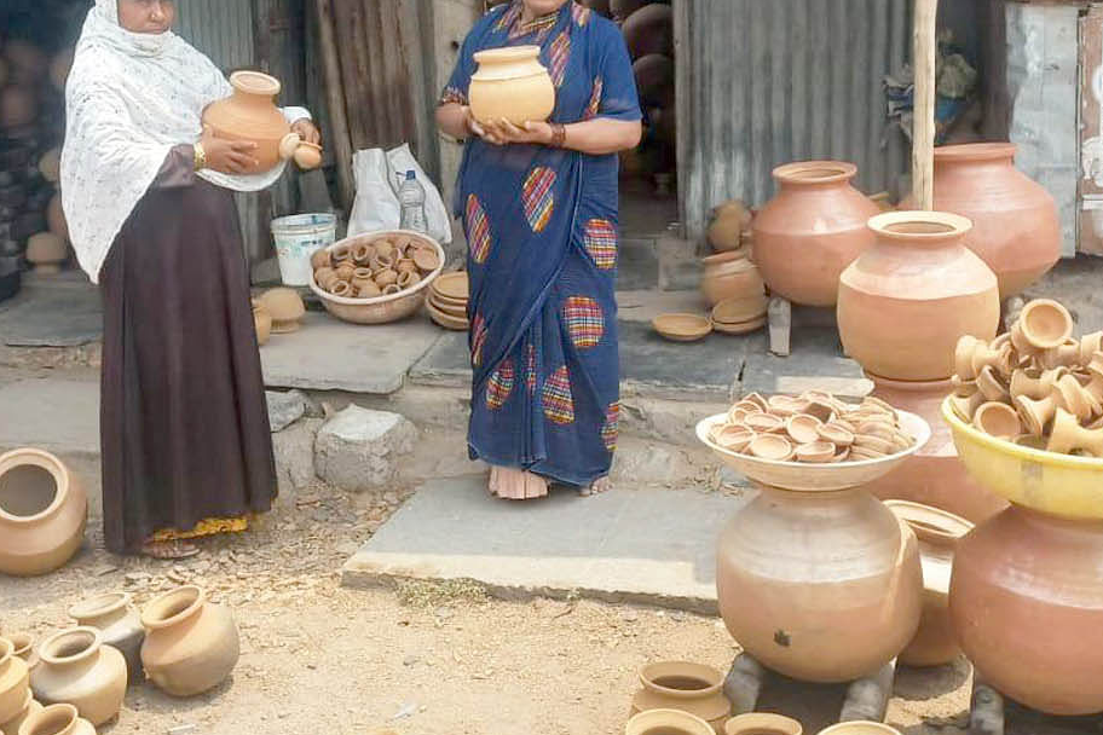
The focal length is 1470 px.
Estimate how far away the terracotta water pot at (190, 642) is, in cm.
380.7
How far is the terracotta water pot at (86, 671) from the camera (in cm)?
364.8
